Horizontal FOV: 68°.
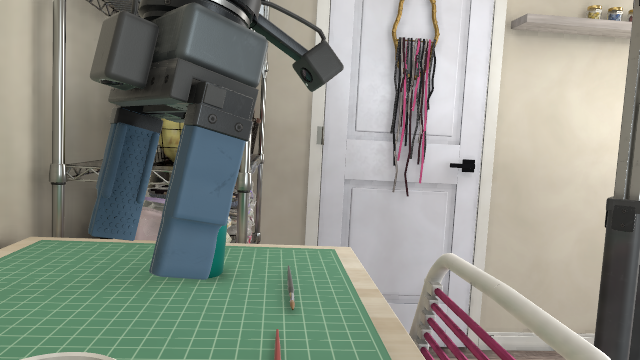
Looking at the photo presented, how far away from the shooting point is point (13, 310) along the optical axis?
1.894 feet

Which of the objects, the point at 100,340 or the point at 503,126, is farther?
the point at 503,126

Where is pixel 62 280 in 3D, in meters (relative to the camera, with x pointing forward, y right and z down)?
(0.698, -0.376, 0.147)

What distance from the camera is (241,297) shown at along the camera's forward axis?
0.667 m

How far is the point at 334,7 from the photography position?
7.557 feet

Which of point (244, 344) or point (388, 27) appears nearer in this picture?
point (244, 344)

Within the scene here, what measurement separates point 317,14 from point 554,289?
188.1cm

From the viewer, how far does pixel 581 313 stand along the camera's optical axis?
2.572 meters

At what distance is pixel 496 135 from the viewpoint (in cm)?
244.0

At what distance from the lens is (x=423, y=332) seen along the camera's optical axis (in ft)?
2.379

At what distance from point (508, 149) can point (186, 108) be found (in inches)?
95.74

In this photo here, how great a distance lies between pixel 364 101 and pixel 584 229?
1.356 m

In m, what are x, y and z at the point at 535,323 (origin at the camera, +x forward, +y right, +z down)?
(0.454, 0.204, 0.136)

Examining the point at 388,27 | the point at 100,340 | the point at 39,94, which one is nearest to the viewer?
the point at 100,340

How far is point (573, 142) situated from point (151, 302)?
7.977 feet

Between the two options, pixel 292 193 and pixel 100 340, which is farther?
pixel 292 193

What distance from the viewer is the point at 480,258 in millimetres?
2480

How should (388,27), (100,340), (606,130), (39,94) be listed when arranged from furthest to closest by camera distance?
(606,130), (388,27), (39,94), (100,340)

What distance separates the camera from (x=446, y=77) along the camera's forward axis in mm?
2387

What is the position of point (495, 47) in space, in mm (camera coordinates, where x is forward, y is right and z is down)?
(2387, 875, -661)

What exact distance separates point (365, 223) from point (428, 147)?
49.7 cm

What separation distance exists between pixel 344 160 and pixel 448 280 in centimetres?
83.5

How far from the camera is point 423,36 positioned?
2.358m
